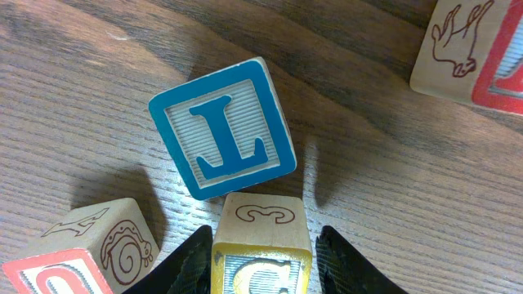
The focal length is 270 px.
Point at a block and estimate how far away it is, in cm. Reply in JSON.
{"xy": [218, 118], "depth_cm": 6.4}
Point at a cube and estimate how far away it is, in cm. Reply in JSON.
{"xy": [262, 250], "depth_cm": 7.5}
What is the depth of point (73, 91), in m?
0.09
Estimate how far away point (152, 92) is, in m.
0.09
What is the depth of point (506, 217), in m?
0.11
